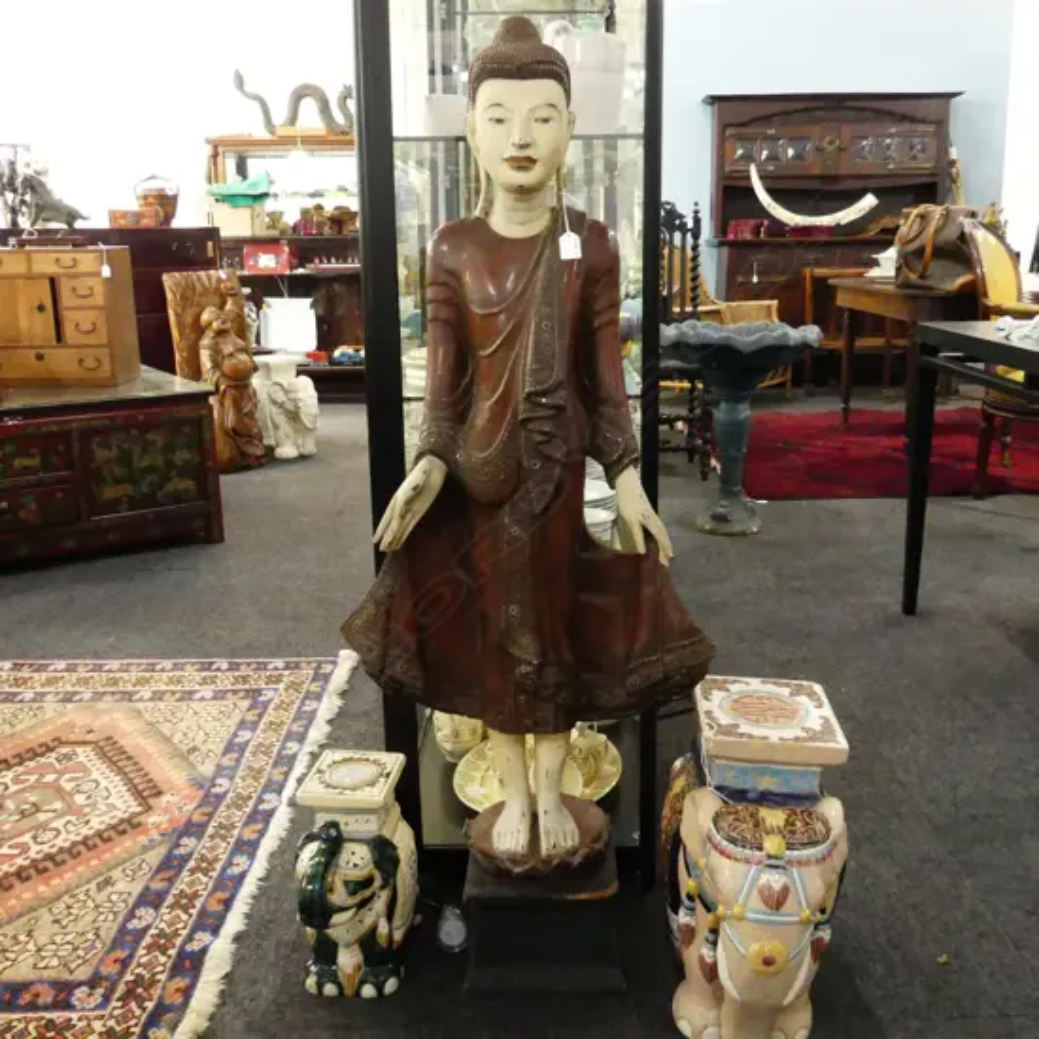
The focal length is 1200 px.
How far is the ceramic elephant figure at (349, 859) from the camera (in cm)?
164.7
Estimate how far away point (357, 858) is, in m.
1.57
